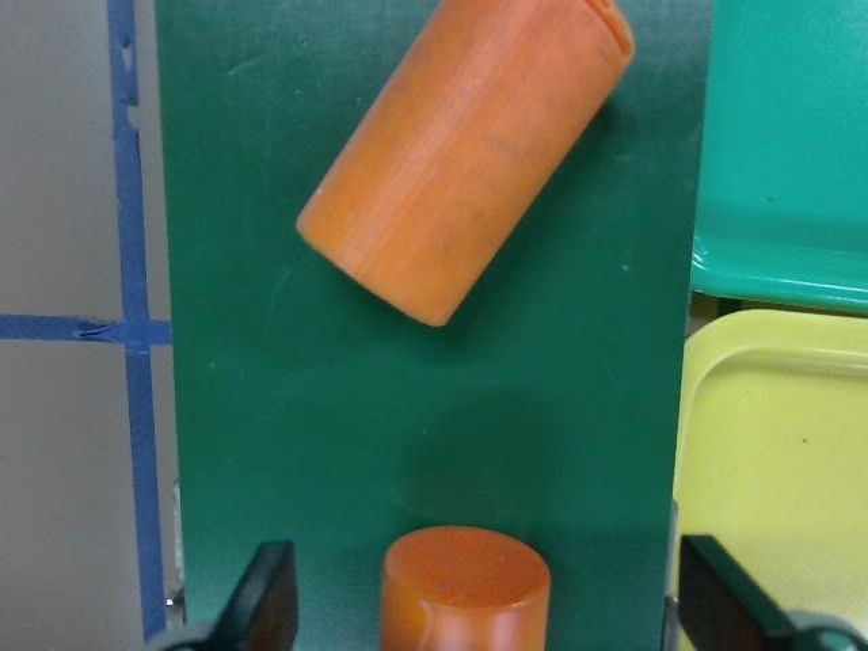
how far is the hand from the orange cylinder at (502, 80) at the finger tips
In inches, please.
4.4 inches, roughly.
